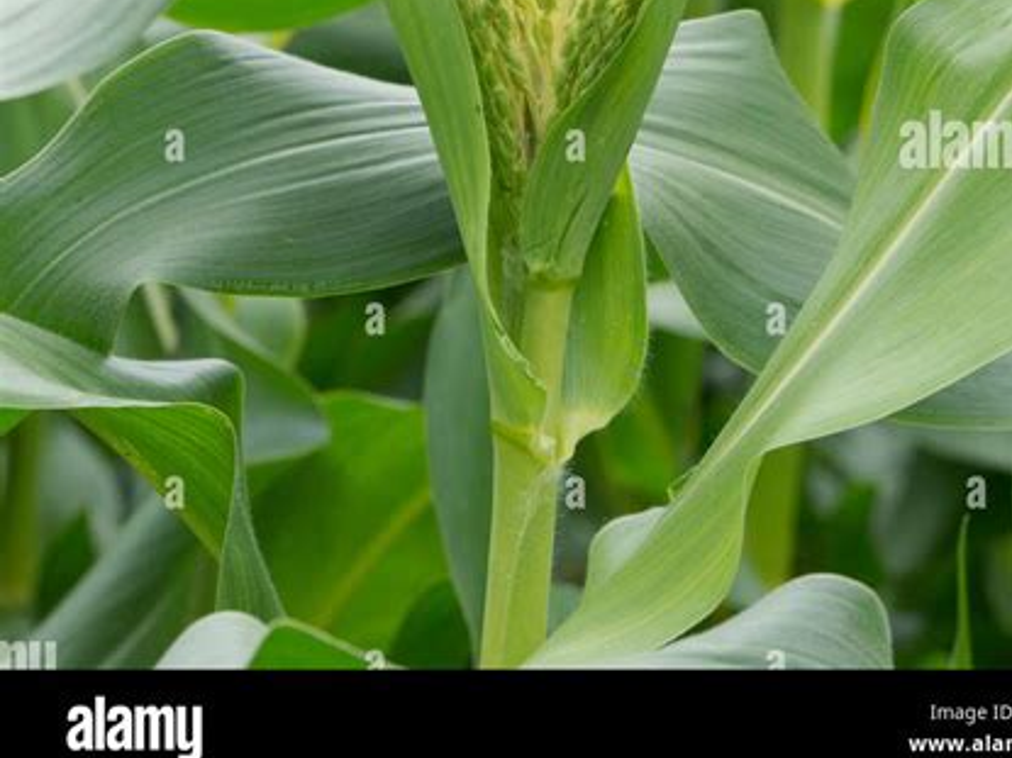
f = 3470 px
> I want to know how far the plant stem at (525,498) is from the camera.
0.989 metres
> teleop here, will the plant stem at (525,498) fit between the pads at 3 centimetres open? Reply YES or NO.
YES
